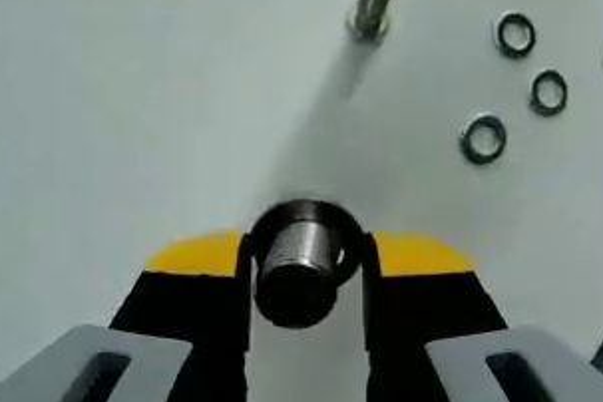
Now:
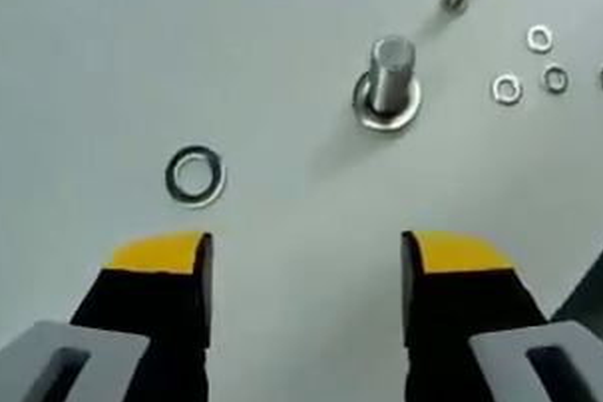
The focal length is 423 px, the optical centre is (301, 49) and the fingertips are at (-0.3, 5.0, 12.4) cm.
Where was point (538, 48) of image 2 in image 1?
[517, 47]
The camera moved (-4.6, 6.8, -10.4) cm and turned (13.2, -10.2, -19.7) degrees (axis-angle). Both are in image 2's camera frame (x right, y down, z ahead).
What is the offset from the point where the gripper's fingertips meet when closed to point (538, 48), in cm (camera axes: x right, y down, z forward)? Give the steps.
Same point in image 1: (517, 47)
Lens distortion: large, but it mostly cancels out here
Without the rotation = (517, 47) rotated by (-13.2, 10.2, 19.7) degrees = (603, 252)
Parallax in y = 252 - 48 = 204 px
Pixels from centre = 252 - 49 = 203 px
Depth = (focal length * move down - pixels from centre * move ahead) / parallax = (423 * 6.8 - 203 * (-10.4)) / 204 = (2876.4 - (-2111.2)) / 204 = 4987.6 / 204 = 24.4 cm
Right of the camera ~ 15.4 cm
Down from the camera ~ 0.0 cm
From the fingertips = (right, down, depth) - fingertips = (15.4, 0.0, 24.4) - (-0.3, 5.0, 12.4) = (15.7, -5.0, 12.0) cm
Would the fingertips close on that exact spot? no
